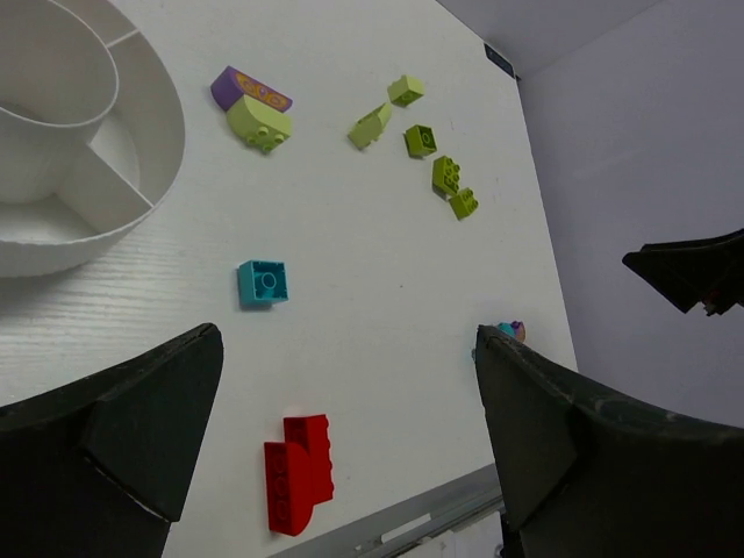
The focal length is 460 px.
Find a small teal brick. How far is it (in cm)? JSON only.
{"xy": [263, 283], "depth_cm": 35.8}
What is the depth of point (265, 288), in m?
0.361
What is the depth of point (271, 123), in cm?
38.6
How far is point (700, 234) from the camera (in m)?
0.727
